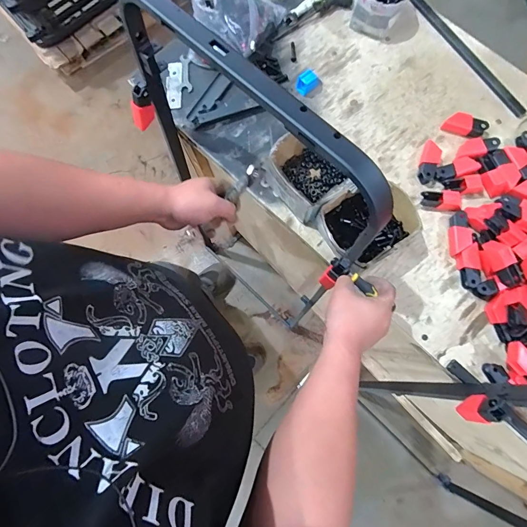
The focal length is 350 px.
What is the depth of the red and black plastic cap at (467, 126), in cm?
71.8
